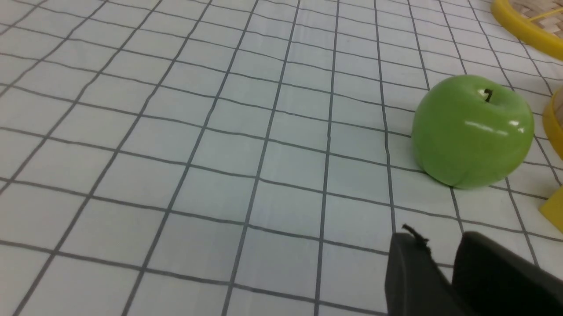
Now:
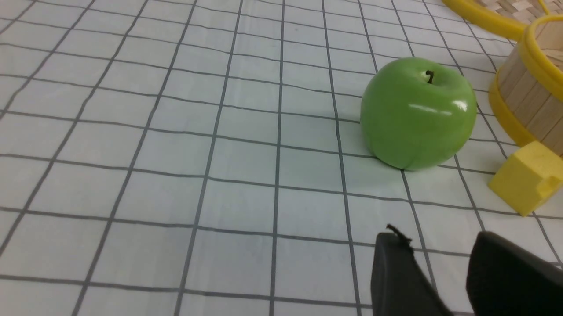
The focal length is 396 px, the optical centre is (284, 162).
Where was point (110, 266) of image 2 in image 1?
[166, 254]
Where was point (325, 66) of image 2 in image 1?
[376, 78]
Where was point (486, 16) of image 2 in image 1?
[543, 38]
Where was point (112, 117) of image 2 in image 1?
[172, 114]
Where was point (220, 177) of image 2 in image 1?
[271, 179]
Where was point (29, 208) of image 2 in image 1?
[94, 193]
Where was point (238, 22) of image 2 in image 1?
[292, 31]
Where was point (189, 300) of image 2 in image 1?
[237, 294]
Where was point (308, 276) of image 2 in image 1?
[353, 284]
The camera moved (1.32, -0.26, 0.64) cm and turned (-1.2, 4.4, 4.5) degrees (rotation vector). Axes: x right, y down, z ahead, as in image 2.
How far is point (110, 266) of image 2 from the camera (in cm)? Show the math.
Same point in image 1: (166, 254)
Lens distortion: small
With the camera's turn undone = (166, 254) rotated by (1.2, -4.4, -4.5) degrees = (140, 258)
Parallax in x = 140 - 110 = 30 px
Pixels from centre = 140 - 284 = -144 px
Depth = (focal length * move right - pixels from centre * move ahead) / parallax = (396 * 1.32 - (-144) * 0.64) / 30 = (522.72 - (-92.16)) / 30 = 614.88 / 30 = 20.5 cm
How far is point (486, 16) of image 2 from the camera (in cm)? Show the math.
Same point in image 1: (543, 38)
Lens distortion: small
With the camera's turn undone = (543, 38) rotated by (1.2, -4.4, -4.5) degrees = (493, 16)
Parallax in x = 493 - 486 = 7 px, too small to triangulate
Depth by eye ~ 50.6 cm
